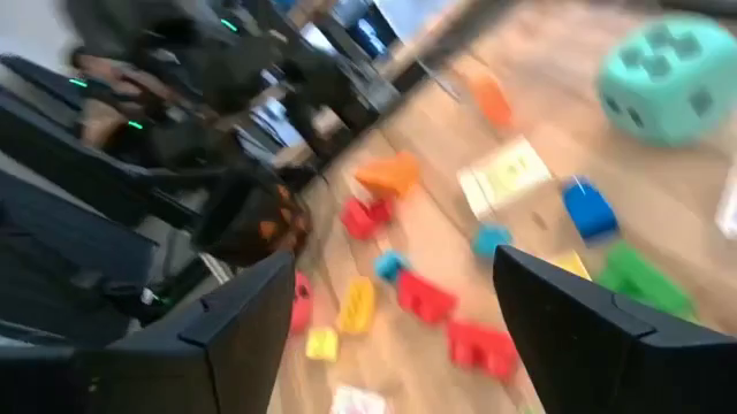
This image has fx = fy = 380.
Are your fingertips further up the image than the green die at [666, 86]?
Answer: No.
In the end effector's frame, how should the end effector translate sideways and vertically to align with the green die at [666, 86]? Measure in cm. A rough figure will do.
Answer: Shift 24 cm right and 4 cm up.
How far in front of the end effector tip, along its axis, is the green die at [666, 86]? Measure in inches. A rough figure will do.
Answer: The green die at [666, 86]: 9 in.
